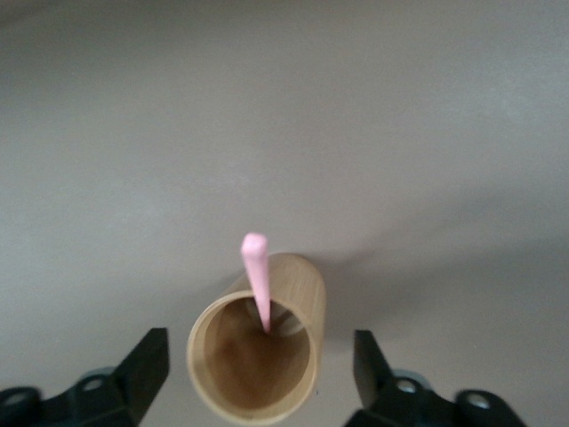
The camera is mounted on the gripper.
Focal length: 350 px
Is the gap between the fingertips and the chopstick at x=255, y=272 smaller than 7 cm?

Yes.

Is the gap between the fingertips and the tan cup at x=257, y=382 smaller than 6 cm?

No.

